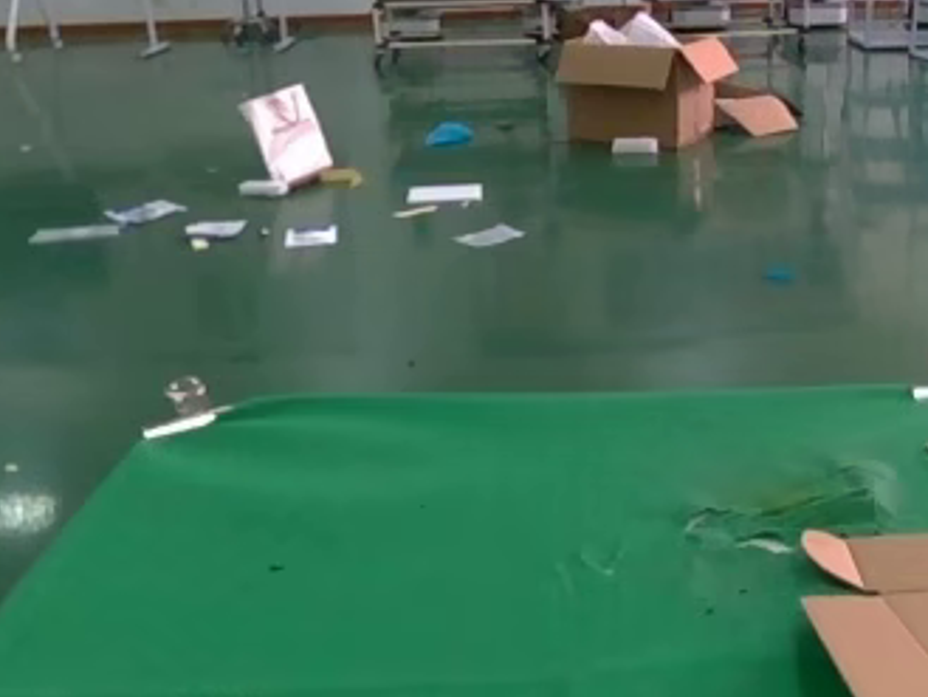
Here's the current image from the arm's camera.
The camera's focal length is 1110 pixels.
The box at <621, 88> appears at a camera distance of 4.24 metres.
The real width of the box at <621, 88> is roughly 0.34 metres.
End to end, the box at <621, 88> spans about 0.57 metres.
